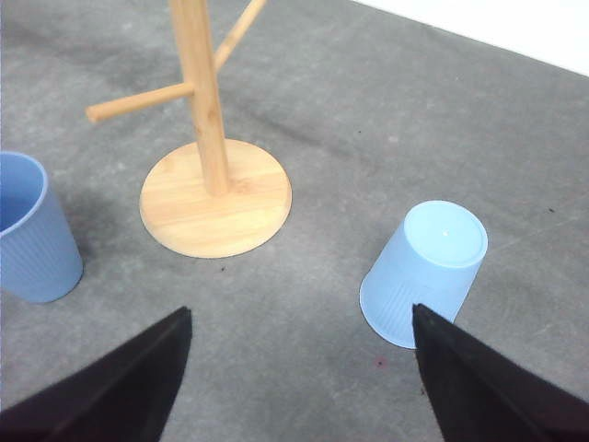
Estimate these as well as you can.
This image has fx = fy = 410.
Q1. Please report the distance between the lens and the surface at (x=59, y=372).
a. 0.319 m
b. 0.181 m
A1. a

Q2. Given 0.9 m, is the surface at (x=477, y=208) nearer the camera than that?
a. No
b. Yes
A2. b

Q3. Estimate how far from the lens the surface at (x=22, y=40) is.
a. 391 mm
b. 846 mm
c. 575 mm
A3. c

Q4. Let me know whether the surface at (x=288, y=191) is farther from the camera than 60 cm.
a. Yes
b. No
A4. b

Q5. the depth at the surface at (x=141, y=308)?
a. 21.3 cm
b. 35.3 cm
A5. b

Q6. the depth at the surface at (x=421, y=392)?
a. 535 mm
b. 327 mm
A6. b

